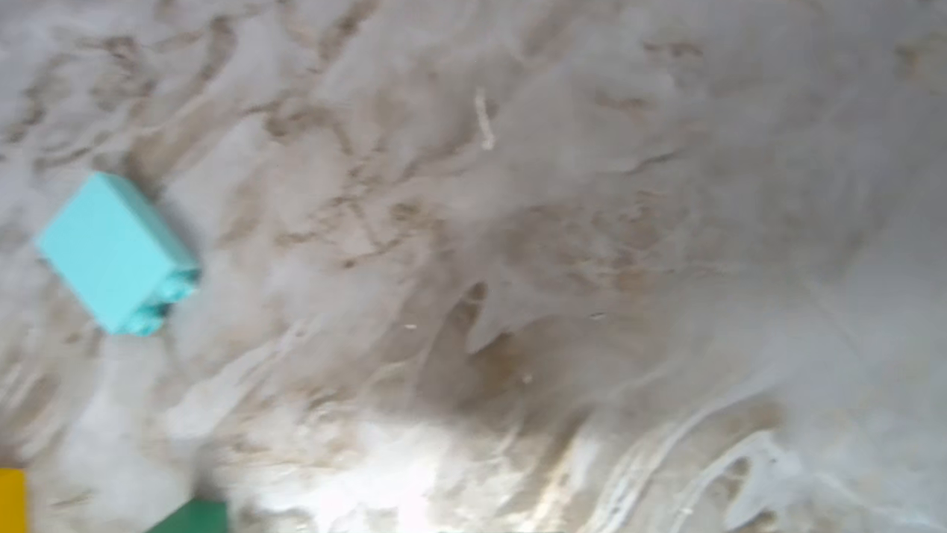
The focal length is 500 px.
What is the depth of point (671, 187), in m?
0.151
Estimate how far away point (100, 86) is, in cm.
17.2
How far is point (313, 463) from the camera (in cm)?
17.1
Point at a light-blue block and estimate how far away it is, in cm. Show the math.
Pixel: (122, 260)
Edges: (75, 293), (163, 220)
Apparent size = √((163 - 75)² + (293 - 220)²) = 114 px
Actual size ≈ 3.5 cm
Distance from the camera = focal length × actual size / apparent size = 500 × 3.5 / 114 = 15.4 cm
